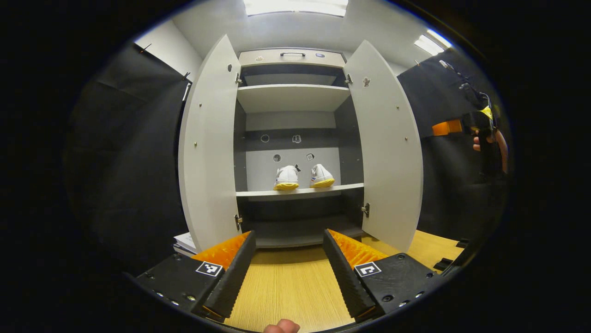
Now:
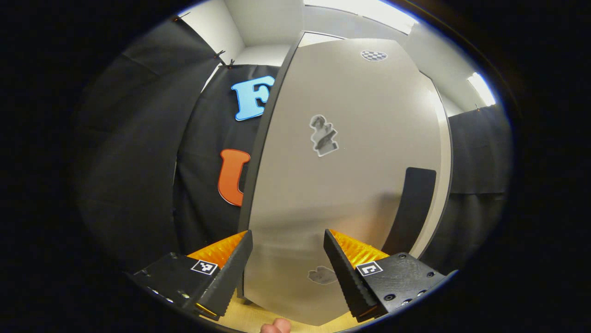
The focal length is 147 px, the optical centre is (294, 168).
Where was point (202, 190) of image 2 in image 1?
hidden
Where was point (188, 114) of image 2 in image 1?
[176, 127]
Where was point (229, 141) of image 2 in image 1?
hidden
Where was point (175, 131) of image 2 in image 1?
[169, 140]
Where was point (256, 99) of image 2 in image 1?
hidden
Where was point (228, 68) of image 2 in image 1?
hidden
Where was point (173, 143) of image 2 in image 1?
[170, 150]
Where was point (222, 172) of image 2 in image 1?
hidden
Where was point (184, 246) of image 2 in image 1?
hidden
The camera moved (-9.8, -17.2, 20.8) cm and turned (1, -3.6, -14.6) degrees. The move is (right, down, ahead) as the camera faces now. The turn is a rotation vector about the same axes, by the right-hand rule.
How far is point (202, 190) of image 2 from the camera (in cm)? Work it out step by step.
Same point in image 1: hidden, so can't triangulate
Depth ≈ 64.8 cm
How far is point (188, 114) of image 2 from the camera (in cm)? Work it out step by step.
Same point in image 1: (176, 127)
Lens distortion: too large to triangulate
Depth ≈ 58.9 cm
